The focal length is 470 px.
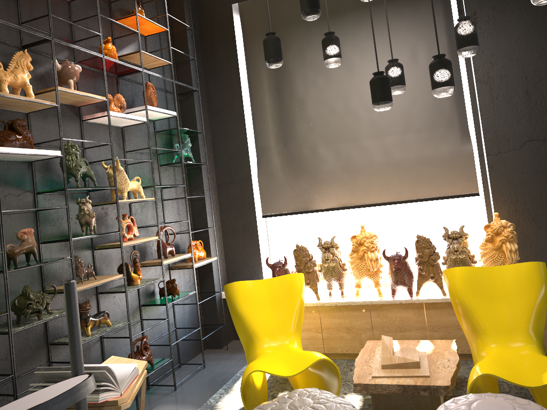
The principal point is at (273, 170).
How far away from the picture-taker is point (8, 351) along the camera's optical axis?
2.86 meters

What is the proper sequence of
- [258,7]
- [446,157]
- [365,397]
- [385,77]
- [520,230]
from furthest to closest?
[258,7] → [446,157] → [520,230] → [365,397] → [385,77]

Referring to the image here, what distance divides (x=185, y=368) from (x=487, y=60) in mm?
3956

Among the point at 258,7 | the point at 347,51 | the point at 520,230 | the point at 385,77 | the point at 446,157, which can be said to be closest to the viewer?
the point at 385,77

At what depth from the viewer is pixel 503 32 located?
4115 millimetres

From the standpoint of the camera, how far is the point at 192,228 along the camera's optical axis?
16.5ft

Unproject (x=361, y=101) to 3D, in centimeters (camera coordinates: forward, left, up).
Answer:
(476, -89, 70)

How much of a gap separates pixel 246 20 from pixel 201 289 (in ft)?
9.73

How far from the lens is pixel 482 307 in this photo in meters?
3.12

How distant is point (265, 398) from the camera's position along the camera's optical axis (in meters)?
3.49

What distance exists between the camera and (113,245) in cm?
359

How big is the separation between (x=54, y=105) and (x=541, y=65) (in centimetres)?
386

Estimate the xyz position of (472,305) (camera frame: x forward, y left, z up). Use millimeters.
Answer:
(3126, -1316, -889)

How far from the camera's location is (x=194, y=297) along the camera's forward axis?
16.1 feet

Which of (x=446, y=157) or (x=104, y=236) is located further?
(x=446, y=157)

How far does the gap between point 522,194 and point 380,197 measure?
49.0 inches

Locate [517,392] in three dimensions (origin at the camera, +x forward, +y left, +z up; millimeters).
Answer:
(3192, -1648, -1500)

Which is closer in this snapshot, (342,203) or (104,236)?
(104,236)

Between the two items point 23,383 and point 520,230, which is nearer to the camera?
point 23,383

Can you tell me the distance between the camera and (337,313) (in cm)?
419

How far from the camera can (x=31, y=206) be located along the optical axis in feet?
10.4

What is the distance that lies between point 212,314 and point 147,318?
970 millimetres

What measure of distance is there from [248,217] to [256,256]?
1.42 ft
